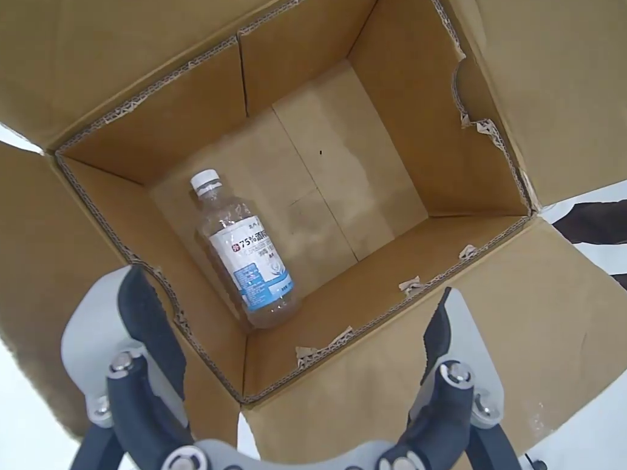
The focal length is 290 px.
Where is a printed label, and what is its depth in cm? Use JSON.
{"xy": [243, 245], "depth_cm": 29.9}
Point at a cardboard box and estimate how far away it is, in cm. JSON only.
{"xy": [314, 79], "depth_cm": 34.0}
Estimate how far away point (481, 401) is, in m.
0.08
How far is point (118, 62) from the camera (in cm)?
16.5
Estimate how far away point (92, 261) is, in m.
0.17
